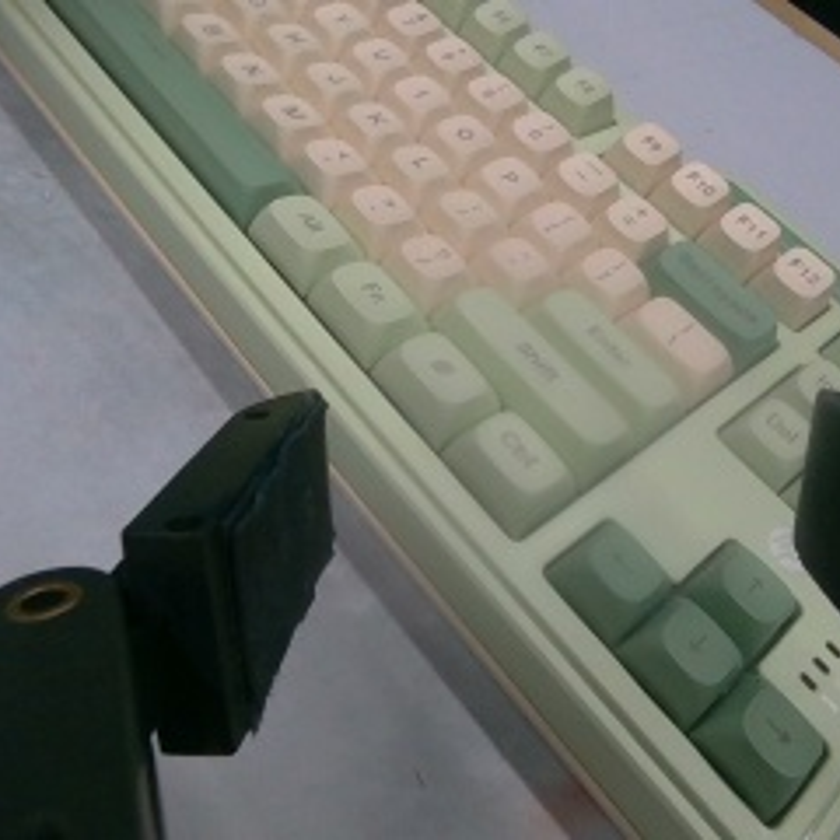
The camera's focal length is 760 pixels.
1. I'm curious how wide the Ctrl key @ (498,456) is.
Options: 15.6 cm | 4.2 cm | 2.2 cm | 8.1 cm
2.2 cm
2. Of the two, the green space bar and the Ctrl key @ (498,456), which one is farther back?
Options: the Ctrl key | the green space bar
the green space bar
